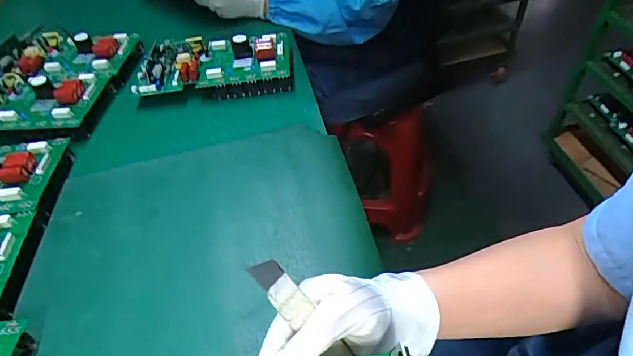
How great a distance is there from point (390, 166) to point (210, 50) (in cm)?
82.0

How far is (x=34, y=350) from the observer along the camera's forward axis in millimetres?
367

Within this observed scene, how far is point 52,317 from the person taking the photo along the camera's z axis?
0.389 m

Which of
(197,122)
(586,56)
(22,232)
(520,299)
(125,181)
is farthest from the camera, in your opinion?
(586,56)

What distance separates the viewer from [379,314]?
0.292 meters

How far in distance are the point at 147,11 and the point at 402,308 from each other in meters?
0.769

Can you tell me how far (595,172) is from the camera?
1.212 meters

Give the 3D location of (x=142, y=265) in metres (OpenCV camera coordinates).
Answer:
(-0.172, 0.086, 0.417)

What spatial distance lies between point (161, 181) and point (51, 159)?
13.2cm

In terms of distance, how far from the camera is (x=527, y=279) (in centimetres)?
35.7

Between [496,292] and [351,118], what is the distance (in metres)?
0.620

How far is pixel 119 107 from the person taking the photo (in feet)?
1.921

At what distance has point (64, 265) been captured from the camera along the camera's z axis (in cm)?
42.5

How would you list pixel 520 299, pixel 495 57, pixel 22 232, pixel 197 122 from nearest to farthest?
pixel 520 299, pixel 22 232, pixel 197 122, pixel 495 57

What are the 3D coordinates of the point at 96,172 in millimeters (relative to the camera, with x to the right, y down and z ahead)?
(-280, -7, 535)

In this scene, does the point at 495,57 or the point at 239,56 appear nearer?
the point at 239,56

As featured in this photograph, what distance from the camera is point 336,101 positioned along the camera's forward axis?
86.7cm

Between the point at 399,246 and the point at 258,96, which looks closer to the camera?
the point at 258,96

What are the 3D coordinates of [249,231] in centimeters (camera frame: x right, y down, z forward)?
(-7.0, 5.6, 44.3)

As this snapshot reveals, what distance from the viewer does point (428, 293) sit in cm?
32.8

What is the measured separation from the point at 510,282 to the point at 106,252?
0.384 m

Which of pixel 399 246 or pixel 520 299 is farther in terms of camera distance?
pixel 399 246

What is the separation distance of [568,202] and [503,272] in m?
1.250
